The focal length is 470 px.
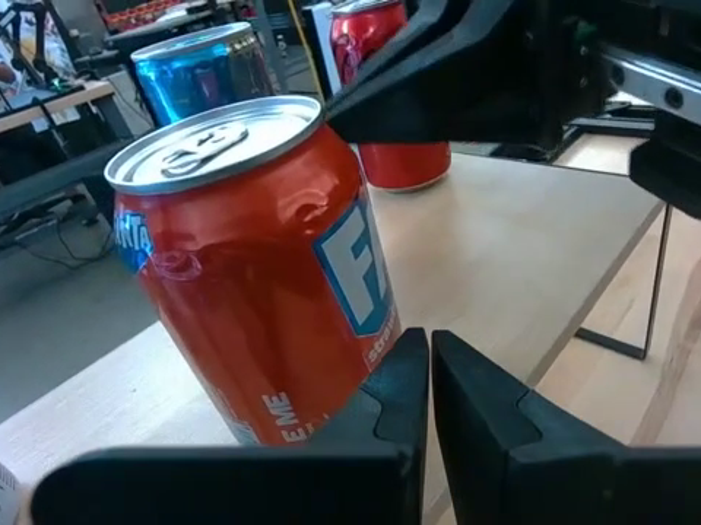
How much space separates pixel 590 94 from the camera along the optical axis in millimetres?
150

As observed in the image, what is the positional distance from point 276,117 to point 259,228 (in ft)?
0.11

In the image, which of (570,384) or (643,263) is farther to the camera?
(643,263)

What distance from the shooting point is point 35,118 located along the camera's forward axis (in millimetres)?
2195

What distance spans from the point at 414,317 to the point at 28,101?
2.62 meters

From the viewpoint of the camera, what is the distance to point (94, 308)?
2.27 meters

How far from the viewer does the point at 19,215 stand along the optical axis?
2.62m

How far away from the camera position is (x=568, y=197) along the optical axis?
279 millimetres

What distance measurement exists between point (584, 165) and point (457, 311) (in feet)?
1.58

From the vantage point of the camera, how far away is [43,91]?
235.4 centimetres

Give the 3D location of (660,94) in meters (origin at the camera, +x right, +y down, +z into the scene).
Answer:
(0.084, -0.046, 0.122)

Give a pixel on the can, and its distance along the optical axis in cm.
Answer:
(257, 285), 10.3 cm

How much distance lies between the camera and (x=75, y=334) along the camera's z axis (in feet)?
6.99

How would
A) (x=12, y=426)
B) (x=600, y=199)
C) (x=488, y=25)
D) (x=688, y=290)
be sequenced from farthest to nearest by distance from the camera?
(x=688, y=290)
(x=600, y=199)
(x=12, y=426)
(x=488, y=25)

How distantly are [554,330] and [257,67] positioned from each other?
6.59 inches

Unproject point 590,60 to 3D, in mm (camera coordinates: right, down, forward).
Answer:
(74, -63, 141)

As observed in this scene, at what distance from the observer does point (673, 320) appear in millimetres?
363

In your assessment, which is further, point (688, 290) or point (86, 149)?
point (86, 149)
